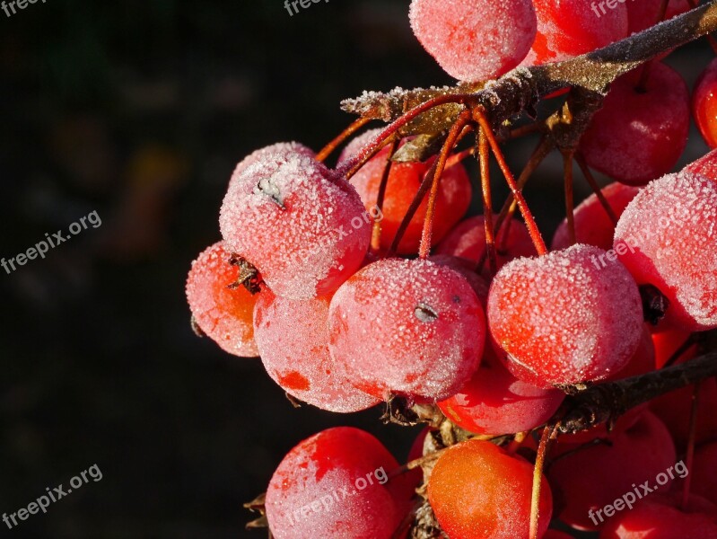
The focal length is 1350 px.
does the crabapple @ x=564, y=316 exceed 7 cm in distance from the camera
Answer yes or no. Yes
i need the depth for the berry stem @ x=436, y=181 That's 17.6 cm.
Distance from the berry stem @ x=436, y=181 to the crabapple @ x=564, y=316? Straight line: 2.5 cm.
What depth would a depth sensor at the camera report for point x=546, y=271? Its depth is about 16.9 cm.
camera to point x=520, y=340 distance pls 16.8 cm, roughly.
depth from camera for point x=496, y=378 Roughly 18.2 cm from the viewpoint.
